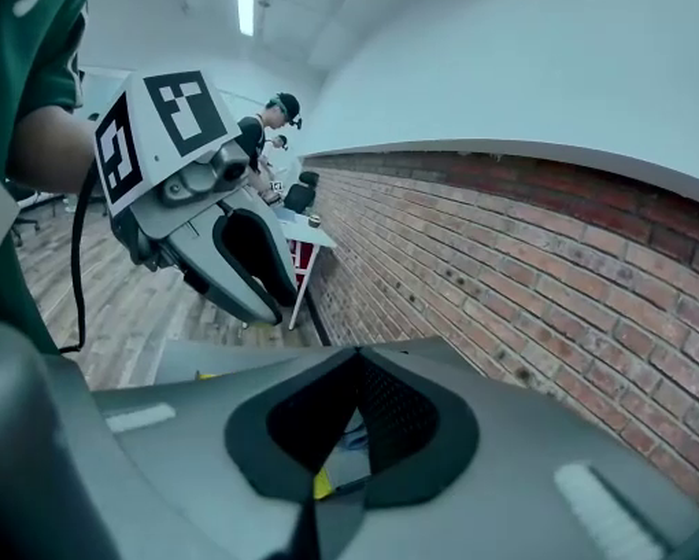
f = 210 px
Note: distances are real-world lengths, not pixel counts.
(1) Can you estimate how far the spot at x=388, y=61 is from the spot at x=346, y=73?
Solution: about 120.2 cm
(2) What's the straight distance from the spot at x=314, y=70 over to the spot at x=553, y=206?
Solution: about 431.2 cm
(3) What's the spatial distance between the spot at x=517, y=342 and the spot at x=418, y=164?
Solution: about 89.7 cm
